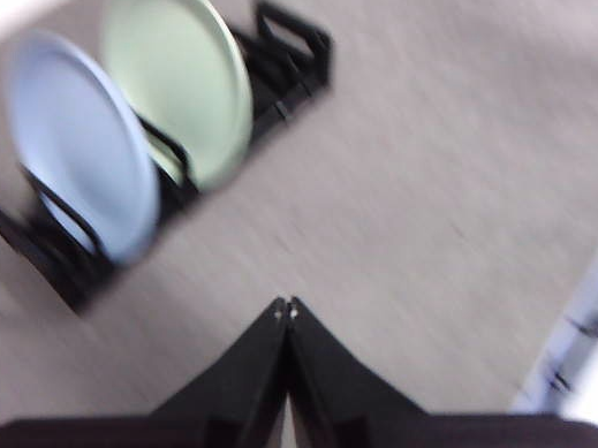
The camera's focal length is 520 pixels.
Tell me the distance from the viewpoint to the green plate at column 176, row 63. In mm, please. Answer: 537 millimetres
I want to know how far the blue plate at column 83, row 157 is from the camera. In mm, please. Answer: 504 millimetres
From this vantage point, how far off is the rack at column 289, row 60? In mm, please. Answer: 588 millimetres
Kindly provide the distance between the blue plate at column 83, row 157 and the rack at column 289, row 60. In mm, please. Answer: 247 millimetres
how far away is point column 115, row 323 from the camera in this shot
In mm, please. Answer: 496 millimetres
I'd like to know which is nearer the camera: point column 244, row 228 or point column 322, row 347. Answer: point column 322, row 347
